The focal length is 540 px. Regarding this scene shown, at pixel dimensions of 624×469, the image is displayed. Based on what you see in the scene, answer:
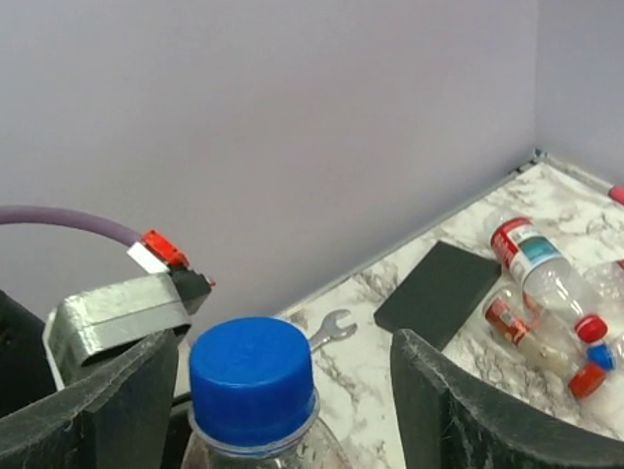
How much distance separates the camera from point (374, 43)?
69.3 centimetres

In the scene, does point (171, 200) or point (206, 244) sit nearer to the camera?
point (171, 200)

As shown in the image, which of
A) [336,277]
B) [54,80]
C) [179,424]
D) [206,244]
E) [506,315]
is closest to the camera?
[179,424]

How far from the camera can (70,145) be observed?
0.577 metres

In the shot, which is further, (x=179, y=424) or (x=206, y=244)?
(x=206, y=244)

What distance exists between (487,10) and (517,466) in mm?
795

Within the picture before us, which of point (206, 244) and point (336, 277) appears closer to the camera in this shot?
point (206, 244)

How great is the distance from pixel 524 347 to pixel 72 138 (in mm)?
555

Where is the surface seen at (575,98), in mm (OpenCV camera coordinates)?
(390, -201, 816)

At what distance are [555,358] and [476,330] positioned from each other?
0.114 meters

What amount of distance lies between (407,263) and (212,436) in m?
0.698

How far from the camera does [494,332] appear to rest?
0.685 metres

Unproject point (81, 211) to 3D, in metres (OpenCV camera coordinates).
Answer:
(-0.267, -0.027, 0.620)

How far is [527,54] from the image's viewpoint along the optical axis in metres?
0.827

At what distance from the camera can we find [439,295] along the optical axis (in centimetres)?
72.2

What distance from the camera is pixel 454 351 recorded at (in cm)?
67.9

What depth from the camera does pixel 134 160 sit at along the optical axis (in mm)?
619

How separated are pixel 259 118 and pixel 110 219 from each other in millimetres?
215

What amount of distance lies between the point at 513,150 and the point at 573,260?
259 millimetres

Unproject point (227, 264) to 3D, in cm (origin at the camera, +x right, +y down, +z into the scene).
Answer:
(-11.9, 4.3, 75.7)

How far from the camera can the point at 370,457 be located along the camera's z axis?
60.6cm

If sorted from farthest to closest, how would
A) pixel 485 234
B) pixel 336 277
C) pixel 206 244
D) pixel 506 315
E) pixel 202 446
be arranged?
pixel 336 277 > pixel 485 234 > pixel 206 244 > pixel 506 315 > pixel 202 446

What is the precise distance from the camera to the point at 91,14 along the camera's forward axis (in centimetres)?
52.7
